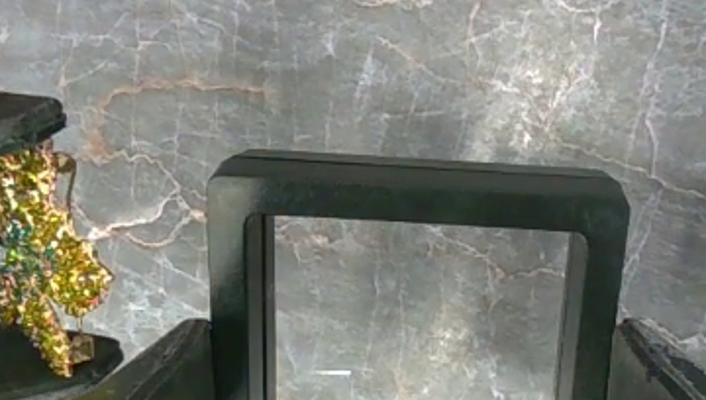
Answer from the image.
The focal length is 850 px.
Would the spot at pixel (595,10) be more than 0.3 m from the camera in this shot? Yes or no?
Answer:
no
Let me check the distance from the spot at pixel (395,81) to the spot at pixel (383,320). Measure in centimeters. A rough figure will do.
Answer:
approximately 6 cm
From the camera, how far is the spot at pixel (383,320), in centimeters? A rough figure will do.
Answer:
approximately 22 cm
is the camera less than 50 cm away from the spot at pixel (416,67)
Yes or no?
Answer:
yes
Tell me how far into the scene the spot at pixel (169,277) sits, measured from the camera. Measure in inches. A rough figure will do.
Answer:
approximately 10 in
